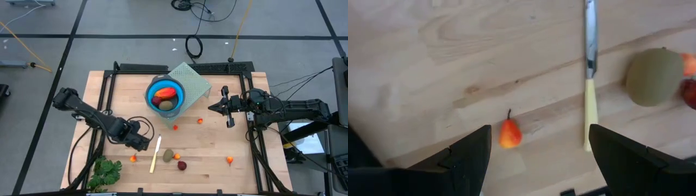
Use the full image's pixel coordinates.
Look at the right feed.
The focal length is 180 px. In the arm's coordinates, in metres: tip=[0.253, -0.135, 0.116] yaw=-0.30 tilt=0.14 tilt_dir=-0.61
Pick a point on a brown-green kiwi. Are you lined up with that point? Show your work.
Brown-green kiwi: pixel (655, 76)
Where the gripper would land: (518, 78)
Offset right in the picture ~ 0.154 m
Offset up in the picture ~ 0.008 m
Picture right, in the arm's axes = (cos(yaw), sin(yaw)) = (cos(-0.30), sin(-0.30)) = (0.955, -0.296)
Picture up, in the arm's axes = (-sin(yaw), cos(yaw)) = (0.296, 0.955)
Move = offset right * picture right + offset up * picture up = 0.154 * (0.955, -0.296) + 0.008 * (0.296, 0.955) = (0.149, -0.038) m
New position = tip + move = (0.253, -0.135) + (0.149, -0.038) = (0.402, -0.173) m
Distance to move = sqrt(0.149**2 + (-0.038)**2) = 0.154 m
Lined up (within 0.02 m)? 0.154 >= 0.02, so no
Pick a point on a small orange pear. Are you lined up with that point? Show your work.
Small orange pear: pixel (510, 135)
Where the gripper would land: (518, 78)
Offset right in the picture ~ -0.013 m
Offset up in the picture ~ -0.069 m
Picture right, in the arm's axes = (cos(yaw), sin(yaw)) = (cos(-0.30), sin(-0.30)) = (0.955, -0.296)
Picture up, in the arm's axes = (-sin(yaw), cos(yaw)) = (0.296, 0.955)
Move = offset right * picture right + offset up * picture up = -0.013 * (0.955, -0.296) + (-0.069) * (0.296, 0.955) = (-0.033, -0.062) m
New position = tip + move = (0.253, -0.135) + (-0.033, -0.062) = (0.220, -0.197) m
Distance to move = sqrt((-0.033)**2 + (-0.062)**2) = 0.070 m
Lined up (within 0.02 m)? 0.070 >= 0.02, so no
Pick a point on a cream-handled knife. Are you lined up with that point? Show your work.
Cream-handled knife: pixel (590, 82)
Where the gripper would land: (518, 78)
Offset right in the picture ~ 0.094 m
Offset up in the picture ~ -0.006 m
Picture right, in the arm's axes = (cos(yaw), sin(yaw)) = (cos(-0.30), sin(-0.30)) = (0.955, -0.296)
Picture up, in the arm's axes = (-sin(yaw), cos(yaw)) = (0.296, 0.955)
Move = offset right * picture right + offset up * picture up = 0.094 * (0.955, -0.296) + (-0.006) * (0.296, 0.955) = (0.088, -0.034) m
New position = tip + move = (0.253, -0.135) + (0.088, -0.034) = (0.341, -0.169) m
Distance to move = sqrt(0.088**2 + (-0.034)**2) = 0.094 m
Lined up (within 0.02 m)? 0.094 >= 0.02, so no
